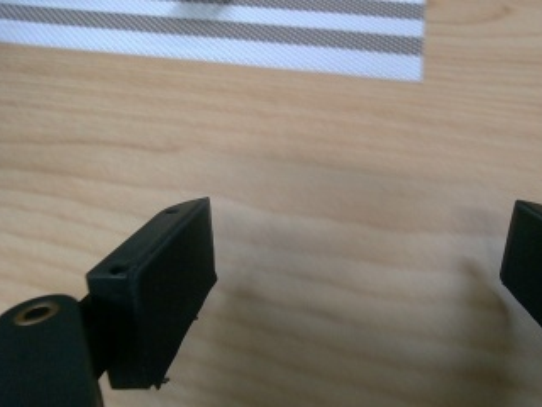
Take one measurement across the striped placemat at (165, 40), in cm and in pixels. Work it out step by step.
Real size ≈ 18.8 cm
Opposite edges: (2, 40), (422, 40)
Apparent size = 422 − 2 = 420 px
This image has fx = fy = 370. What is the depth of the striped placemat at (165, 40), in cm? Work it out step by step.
Depth = focal length × real size ÷ apparent size = 370 × 18.8 ÷ 420 = 16.6 cm
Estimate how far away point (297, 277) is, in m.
0.111
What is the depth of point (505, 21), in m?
0.158
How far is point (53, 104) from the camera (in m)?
0.147
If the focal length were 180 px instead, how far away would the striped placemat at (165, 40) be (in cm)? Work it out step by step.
Depth = focal length × real size ÷ apparent size = 180 × 18.8 ÷ 420 = 8.1 cm
